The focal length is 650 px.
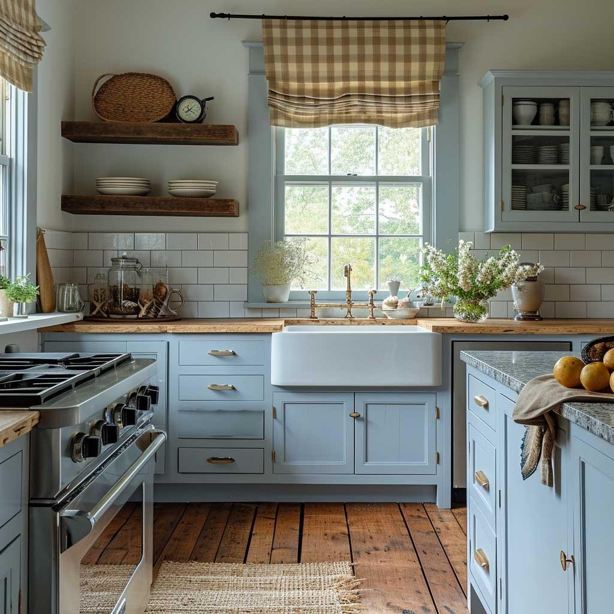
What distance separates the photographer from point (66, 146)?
12.4 feet

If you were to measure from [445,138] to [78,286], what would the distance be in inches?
92.0

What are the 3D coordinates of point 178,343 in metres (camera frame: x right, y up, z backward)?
(-0.65, -0.19, -3.33)

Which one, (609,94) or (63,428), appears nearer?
(63,428)

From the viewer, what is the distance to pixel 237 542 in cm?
290

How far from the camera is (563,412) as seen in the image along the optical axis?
1.34 metres

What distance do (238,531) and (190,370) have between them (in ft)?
2.73

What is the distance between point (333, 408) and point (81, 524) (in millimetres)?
2084

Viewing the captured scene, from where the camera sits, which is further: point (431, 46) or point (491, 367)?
point (431, 46)

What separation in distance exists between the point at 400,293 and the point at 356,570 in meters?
1.84

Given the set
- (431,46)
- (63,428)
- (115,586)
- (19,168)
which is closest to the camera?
(63,428)

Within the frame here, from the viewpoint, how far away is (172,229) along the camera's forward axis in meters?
3.94

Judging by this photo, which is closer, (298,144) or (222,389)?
(222,389)

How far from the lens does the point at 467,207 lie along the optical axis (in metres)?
3.95

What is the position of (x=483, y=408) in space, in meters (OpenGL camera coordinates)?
(0.56, -0.32, -2.05)

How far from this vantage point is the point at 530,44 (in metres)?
3.93

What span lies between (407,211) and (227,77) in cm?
136

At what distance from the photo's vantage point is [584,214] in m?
3.65

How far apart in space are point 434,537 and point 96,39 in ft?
11.0

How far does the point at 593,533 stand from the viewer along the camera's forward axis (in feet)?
4.02

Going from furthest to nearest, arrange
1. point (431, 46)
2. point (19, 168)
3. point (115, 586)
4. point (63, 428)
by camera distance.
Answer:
point (431, 46) > point (19, 168) > point (115, 586) > point (63, 428)

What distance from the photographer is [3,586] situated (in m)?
1.20

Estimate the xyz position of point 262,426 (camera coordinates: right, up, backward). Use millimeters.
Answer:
(-229, -614, -3346)
